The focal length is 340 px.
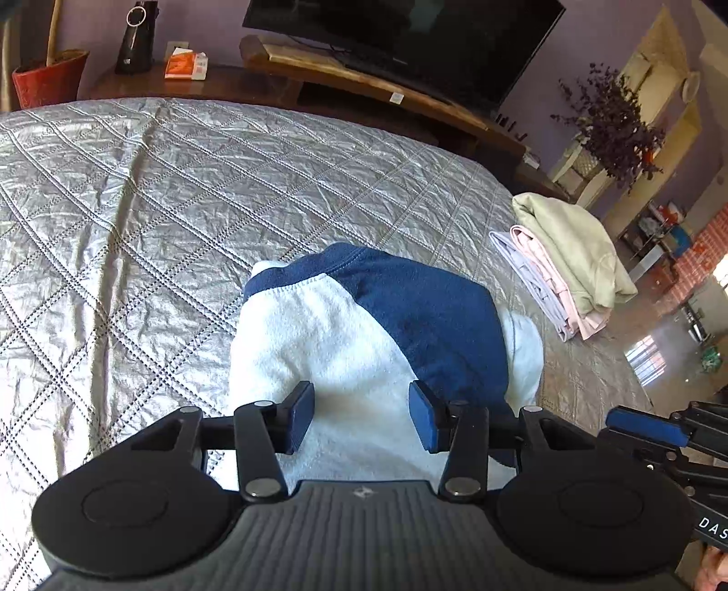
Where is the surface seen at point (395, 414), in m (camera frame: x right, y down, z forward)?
(0.016, 0.051, 0.157)

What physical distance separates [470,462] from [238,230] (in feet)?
0.796

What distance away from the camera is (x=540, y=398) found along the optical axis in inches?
10.68

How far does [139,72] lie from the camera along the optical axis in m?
0.670

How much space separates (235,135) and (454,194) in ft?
1.033

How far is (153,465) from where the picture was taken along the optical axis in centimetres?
6.1

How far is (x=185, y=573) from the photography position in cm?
3.5

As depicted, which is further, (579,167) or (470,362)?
(579,167)

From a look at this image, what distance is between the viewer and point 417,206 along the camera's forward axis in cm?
39.4

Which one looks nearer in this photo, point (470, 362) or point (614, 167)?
point (470, 362)

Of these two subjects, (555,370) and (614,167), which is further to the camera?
(614,167)

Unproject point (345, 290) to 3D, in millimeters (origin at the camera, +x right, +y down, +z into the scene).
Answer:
(-9, -10, 186)

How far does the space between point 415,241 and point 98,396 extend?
1.012ft

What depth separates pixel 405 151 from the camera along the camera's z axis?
19.42 inches

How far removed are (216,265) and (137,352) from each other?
0.086m

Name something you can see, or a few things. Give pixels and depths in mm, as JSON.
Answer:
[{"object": "grey quilted bed", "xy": [181, 191], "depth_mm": 254}]

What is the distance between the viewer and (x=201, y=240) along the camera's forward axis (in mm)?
232

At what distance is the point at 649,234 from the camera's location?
3011mm
